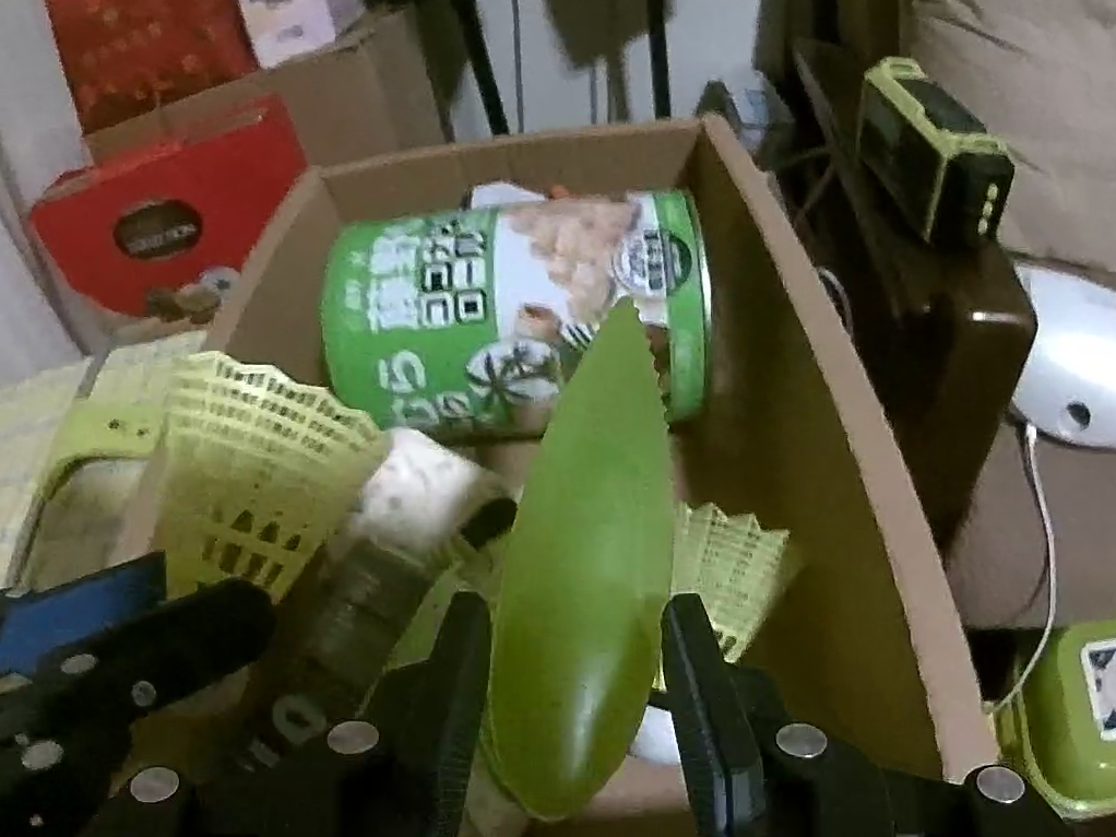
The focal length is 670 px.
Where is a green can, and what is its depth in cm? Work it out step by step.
Position in the image: (460, 321)
Endpoints: (323, 339), (709, 297)
Apparent size = sqrt((709 - 323)^2 + (339 - 297)^2) = 388 px
Actual size: about 14.4 cm
Depth = focal length * actual size / apparent size = 670 * 14.4 / 388 = 24.9 cm
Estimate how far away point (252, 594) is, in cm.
12.9
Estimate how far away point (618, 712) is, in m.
0.12
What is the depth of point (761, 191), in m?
0.27
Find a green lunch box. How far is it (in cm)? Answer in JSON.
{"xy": [1115, 721], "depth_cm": 41.6}
